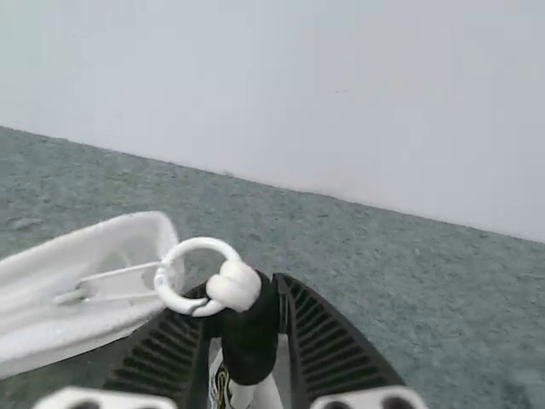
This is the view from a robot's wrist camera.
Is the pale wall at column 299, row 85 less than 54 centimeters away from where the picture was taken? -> yes
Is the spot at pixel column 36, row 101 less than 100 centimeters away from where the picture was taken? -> yes
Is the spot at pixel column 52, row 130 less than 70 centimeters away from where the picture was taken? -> yes
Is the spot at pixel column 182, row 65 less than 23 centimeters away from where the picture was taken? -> no
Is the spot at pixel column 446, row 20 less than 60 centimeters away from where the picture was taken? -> yes
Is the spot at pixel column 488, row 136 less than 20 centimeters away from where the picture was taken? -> no
